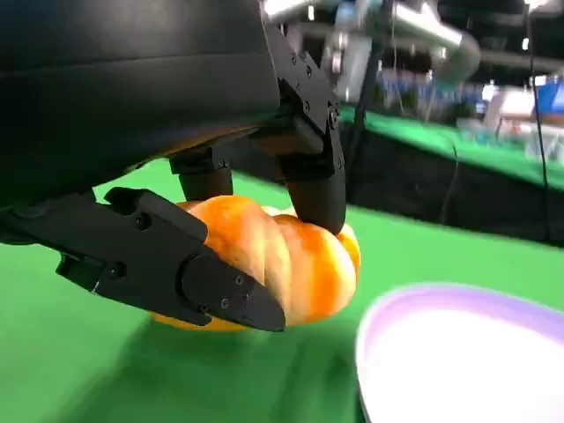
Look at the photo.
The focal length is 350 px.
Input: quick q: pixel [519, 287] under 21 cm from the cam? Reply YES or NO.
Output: NO
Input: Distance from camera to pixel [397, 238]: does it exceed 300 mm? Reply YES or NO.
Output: YES
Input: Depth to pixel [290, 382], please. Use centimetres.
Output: 16.8
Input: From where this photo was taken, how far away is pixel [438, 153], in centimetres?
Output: 75.5
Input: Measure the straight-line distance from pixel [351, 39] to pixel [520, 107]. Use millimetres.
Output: 1003
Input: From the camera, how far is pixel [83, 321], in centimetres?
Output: 18.4
